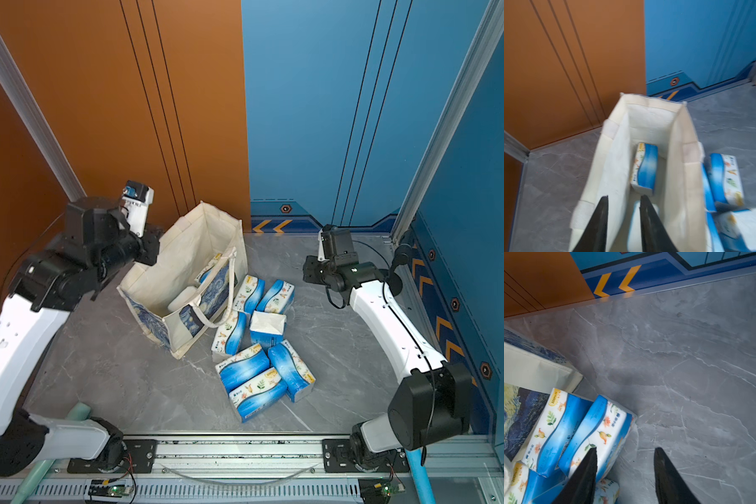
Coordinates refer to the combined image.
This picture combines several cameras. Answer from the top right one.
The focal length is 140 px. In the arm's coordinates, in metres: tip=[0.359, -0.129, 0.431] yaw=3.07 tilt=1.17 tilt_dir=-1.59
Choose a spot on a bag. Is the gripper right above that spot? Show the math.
Bag: at (615, 165)
Where the gripper would land: (642, 238)
Error right in the image: about -0.052 m
Error up in the image: about 0.127 m
Image right, in the arm's axes = (cos(yaw), sin(yaw)) = (cos(3.07), sin(3.07)) = (-0.997, 0.072)
Image up, in the arm's axes = (-sin(yaw), cos(yaw)) = (-0.072, -0.997)
Move = error right * image right + error up * image up = -0.052 * (-0.997, 0.072) + 0.127 * (-0.072, -0.997) = (0.043, -0.130) m
New position = tip + move = (0.359, -0.129) + (0.043, -0.130) = (0.402, -0.259) m
Distance to move = sqrt(0.043^2 + (-0.130)^2) = 0.137 m
Lined up (within 0.02 m)? 0.137 >= 0.02, so no
